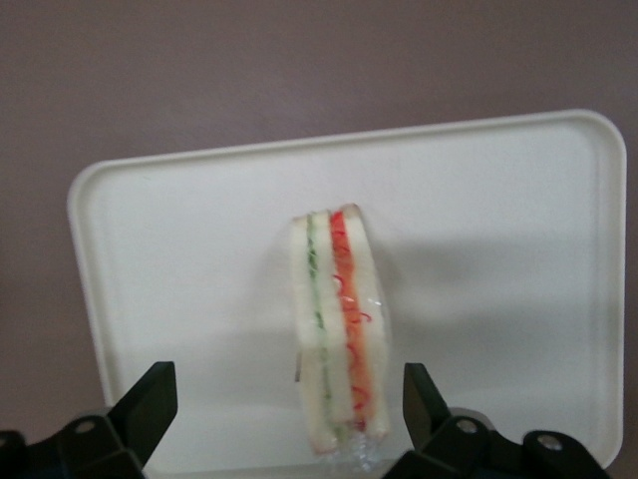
Locate the tray with one point.
[179, 250]
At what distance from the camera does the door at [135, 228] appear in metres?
I can't find the door in this picture.
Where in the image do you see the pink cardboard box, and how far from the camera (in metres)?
This photo doesn't show any pink cardboard box.
